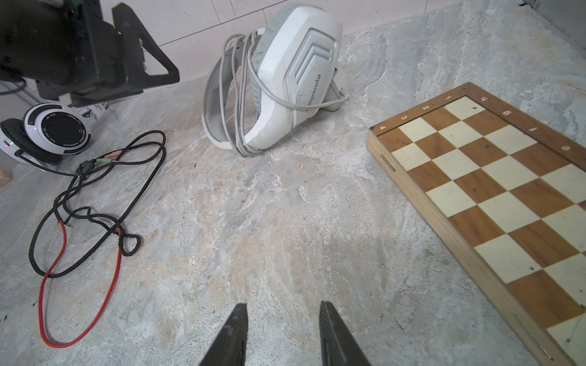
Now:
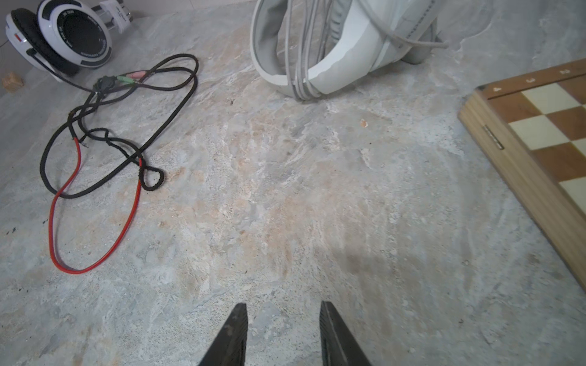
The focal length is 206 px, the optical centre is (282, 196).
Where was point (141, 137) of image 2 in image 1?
[120, 209]
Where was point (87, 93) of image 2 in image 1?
[70, 178]
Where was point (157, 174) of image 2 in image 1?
[135, 239]
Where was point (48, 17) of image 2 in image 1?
[33, 123]
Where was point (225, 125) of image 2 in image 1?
[190, 185]
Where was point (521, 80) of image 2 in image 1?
[398, 118]
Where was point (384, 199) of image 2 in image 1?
[318, 225]
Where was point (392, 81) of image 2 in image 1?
[318, 128]
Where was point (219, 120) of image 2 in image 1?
[185, 182]
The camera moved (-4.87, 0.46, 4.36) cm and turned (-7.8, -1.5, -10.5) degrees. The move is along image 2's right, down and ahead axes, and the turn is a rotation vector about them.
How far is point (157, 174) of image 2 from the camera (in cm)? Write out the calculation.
Same point in image 1: (135, 239)
Lens distortion: small
With the camera's turn undone = (135, 239) rotated by (7.8, 1.5, 10.5) degrees = (142, 184)
Disparity in x = 142 - 157 = -15 px
Pixels from centre = 142 - 282 = -140 px
Depth = (focal length * move right - pixels from centre * move ahead) / disparity = (206 * (-4.87) - (-140) * 4.36) / (-15) = (-1003.22 - (-610.4)) / (-15) = -392.82 / (-15) = 26.2 cm
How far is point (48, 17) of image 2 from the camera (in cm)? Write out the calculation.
Same point in image 1: (33, 123)
Lens distortion: small, but non-square pixels can throw off triangulation
Depth ~ 34.5 cm
